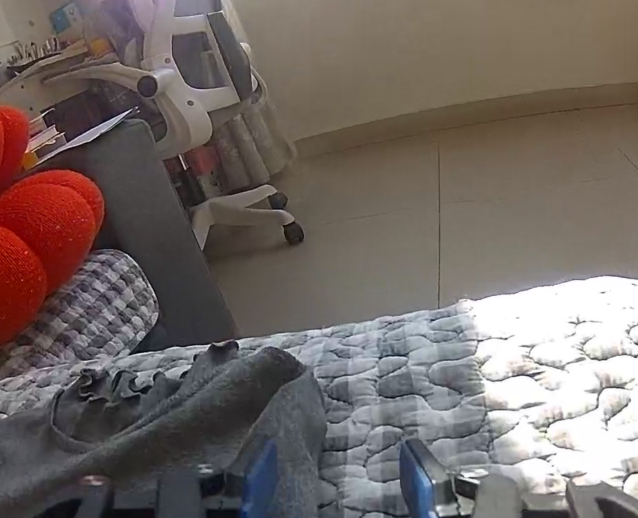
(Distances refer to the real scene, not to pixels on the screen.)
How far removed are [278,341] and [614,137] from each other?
5.216ft

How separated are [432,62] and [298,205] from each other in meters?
0.806

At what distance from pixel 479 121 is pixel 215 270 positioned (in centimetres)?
119.1

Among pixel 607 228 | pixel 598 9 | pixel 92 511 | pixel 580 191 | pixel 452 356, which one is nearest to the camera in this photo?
pixel 92 511

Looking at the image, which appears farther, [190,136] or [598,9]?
[598,9]

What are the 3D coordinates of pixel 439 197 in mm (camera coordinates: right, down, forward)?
(337, -177, 1415)

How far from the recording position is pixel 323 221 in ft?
4.956

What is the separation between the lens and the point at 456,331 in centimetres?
25.4

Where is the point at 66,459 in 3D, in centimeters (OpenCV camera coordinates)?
(-14.1, 10.6, 24.3)

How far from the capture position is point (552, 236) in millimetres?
1079

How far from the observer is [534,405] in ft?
0.635

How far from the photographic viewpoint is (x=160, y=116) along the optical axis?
114.0 cm

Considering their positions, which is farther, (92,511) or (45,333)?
(45,333)

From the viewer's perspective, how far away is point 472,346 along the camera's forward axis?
23.7cm

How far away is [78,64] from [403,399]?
49.99 inches

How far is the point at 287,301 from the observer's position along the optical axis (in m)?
1.181

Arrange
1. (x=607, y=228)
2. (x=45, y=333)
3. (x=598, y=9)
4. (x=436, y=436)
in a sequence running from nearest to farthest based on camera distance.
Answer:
(x=436, y=436), (x=45, y=333), (x=607, y=228), (x=598, y=9)

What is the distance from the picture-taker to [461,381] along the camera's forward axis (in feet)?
0.721

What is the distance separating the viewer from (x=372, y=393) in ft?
0.754

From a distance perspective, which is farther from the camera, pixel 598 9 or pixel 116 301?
pixel 598 9

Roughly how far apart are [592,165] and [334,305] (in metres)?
0.877

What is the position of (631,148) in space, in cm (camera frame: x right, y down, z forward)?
(95.6, -37.2, 135.8)

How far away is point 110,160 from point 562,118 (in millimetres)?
1644
